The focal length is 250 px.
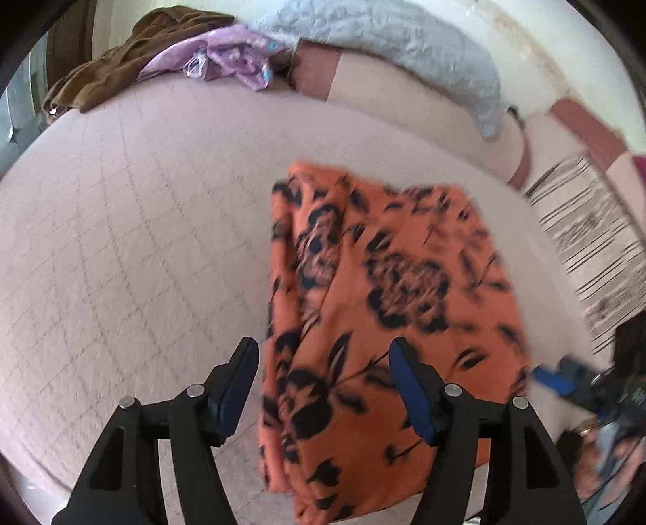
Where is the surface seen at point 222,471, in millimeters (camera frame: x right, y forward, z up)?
(-56, 98, -107)

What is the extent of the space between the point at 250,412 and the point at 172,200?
0.189 meters

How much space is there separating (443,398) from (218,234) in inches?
7.54

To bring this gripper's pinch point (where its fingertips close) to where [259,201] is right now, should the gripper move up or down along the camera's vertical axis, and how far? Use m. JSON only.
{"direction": "up", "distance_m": 0.107}

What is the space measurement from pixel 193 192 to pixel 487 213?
48.4 centimetres

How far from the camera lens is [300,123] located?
344 mm

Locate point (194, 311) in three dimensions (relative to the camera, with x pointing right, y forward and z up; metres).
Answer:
(-0.088, 0.153, -0.023)

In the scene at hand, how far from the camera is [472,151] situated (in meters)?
0.525

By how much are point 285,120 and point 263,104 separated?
6.9 cm

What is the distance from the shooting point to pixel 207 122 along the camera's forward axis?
0.272 metres

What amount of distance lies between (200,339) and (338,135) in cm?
35.8

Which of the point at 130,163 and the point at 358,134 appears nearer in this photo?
the point at 130,163

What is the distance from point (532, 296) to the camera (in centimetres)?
31.9

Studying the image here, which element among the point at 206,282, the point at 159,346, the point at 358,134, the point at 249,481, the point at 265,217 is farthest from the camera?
the point at 358,134

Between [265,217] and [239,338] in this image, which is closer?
[239,338]

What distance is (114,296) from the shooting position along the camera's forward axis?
0.437ft

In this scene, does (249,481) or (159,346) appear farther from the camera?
(159,346)

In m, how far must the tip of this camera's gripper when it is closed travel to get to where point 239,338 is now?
0.062

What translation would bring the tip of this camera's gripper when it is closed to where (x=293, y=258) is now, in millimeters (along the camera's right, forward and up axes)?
(-21, 40, 48)

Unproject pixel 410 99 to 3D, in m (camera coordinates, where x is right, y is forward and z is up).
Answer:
(0.201, 0.444, 0.416)

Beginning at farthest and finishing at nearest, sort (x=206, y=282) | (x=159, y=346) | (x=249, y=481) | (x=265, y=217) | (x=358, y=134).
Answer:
(x=358, y=134) → (x=265, y=217) → (x=206, y=282) → (x=159, y=346) → (x=249, y=481)

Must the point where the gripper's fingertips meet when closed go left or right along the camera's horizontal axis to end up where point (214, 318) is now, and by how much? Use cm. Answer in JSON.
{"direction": "left", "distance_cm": 7.4}

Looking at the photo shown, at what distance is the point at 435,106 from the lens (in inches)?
17.67

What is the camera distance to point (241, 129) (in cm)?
28.5

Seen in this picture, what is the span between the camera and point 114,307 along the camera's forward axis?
5.10 inches

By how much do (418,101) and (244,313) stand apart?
591mm

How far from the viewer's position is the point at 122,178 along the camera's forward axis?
182mm
